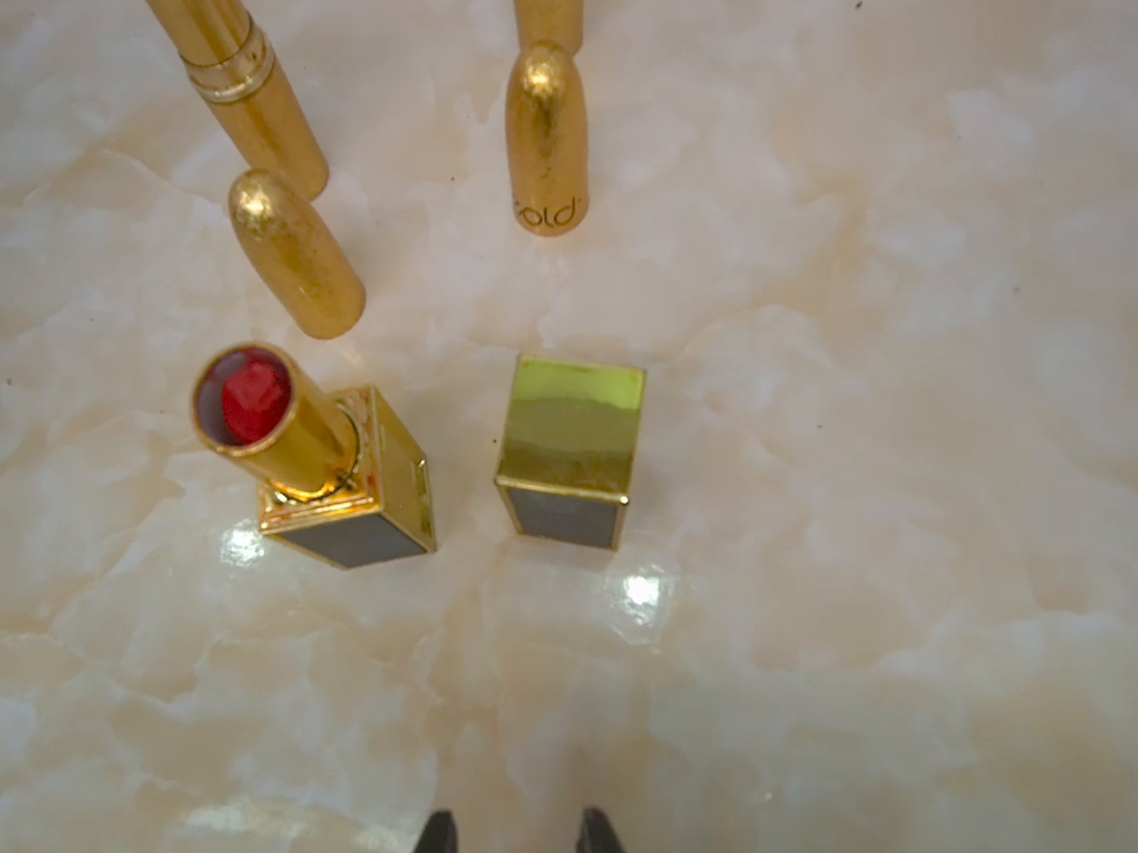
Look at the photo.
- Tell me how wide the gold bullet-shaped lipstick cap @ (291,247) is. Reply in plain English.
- The real width of the gold bullet-shaped lipstick cap @ (291,247) is roughly 1.8 cm.
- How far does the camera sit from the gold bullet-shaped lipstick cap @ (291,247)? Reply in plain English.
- From where the picture was taken, the gold bullet-shaped lipstick cap @ (291,247) is about 12.9 cm away.
